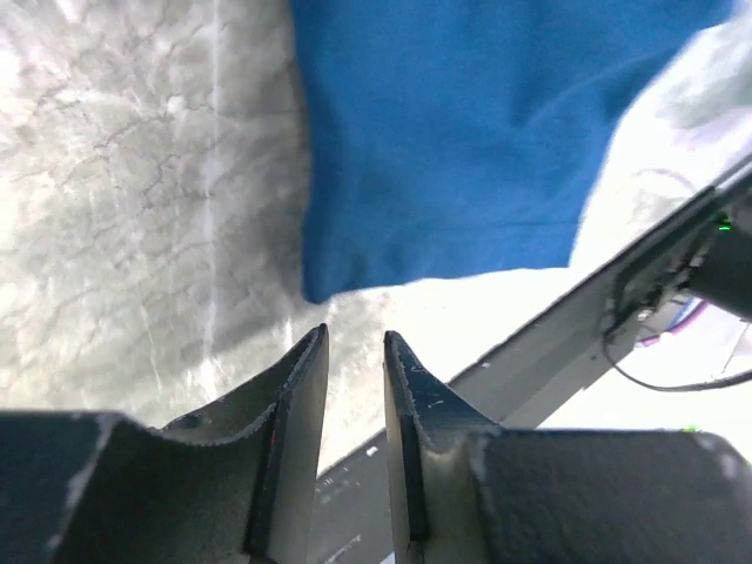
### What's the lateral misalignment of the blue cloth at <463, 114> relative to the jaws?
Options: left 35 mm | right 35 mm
right 35 mm

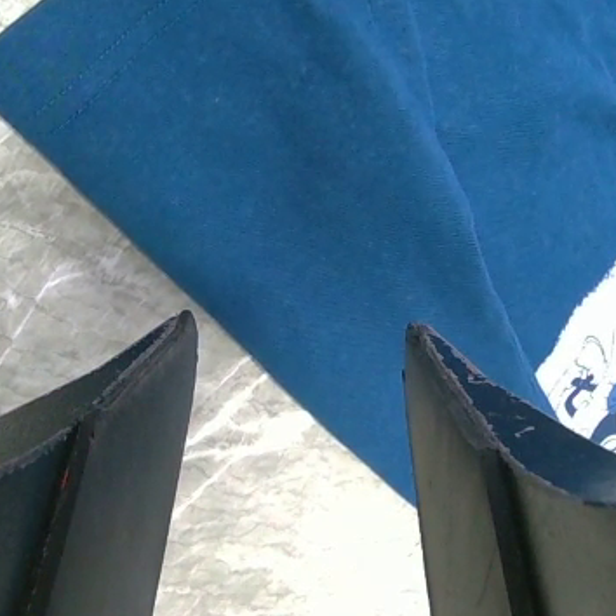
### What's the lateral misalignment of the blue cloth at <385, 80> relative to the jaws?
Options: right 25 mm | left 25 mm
right 25 mm

